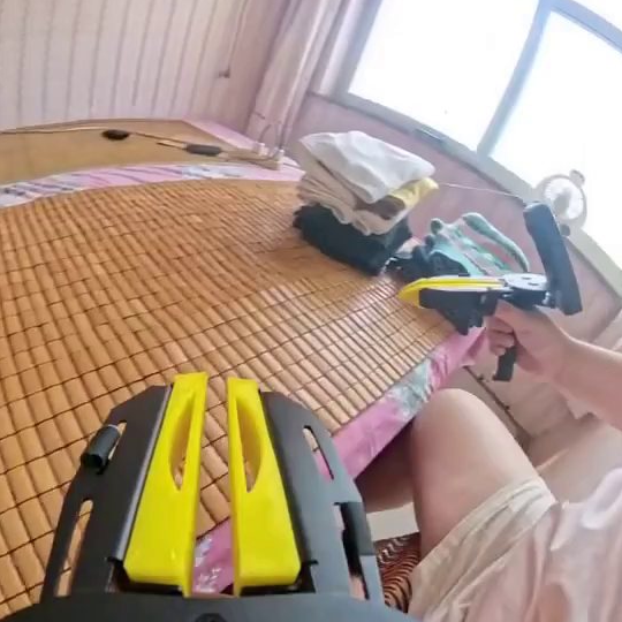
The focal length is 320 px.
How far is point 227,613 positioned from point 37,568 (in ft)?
1.009

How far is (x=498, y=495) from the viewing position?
34.8 centimetres

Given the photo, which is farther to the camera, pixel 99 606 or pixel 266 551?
pixel 266 551

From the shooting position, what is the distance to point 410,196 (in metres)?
0.849

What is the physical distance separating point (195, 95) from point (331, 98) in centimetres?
98.8

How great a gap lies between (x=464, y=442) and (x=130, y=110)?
2.444 m

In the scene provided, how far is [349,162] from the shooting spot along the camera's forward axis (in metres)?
0.809

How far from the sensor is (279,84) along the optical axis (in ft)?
7.017

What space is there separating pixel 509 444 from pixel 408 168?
74.9 centimetres

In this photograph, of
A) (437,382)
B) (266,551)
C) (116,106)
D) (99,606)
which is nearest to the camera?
(99,606)

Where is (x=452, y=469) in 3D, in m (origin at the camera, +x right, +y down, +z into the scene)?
(0.227, 0.224, 0.442)

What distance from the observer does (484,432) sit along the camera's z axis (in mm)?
477

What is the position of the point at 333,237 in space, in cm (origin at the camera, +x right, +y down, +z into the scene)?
(6.5, -19.8, 89.4)

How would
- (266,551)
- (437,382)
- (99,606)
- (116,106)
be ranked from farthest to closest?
1. (116,106)
2. (437,382)
3. (266,551)
4. (99,606)

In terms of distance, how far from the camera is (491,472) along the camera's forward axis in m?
0.395

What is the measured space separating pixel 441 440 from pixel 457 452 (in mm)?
43

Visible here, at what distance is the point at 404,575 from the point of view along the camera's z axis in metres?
0.336

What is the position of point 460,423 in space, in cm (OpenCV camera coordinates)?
(26.2, 17.5, 51.4)

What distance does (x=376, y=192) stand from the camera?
0.790 metres

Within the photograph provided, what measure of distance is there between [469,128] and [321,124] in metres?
1.029

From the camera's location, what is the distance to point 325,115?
89.28 inches

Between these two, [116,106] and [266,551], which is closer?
[266,551]
